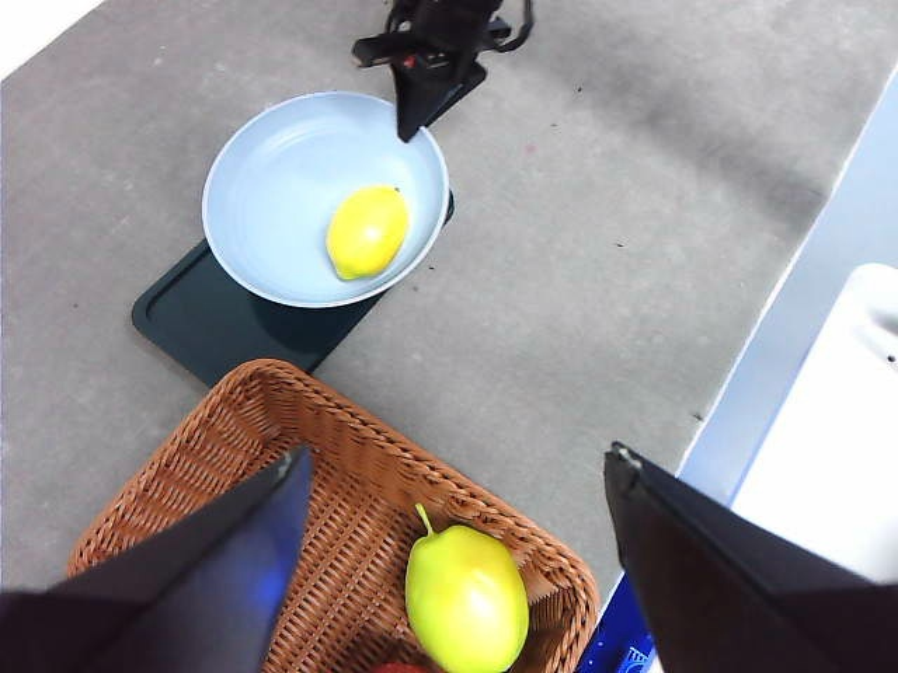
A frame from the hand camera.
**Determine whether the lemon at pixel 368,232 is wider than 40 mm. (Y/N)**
Y.

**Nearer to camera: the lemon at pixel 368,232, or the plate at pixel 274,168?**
I'd say the lemon.

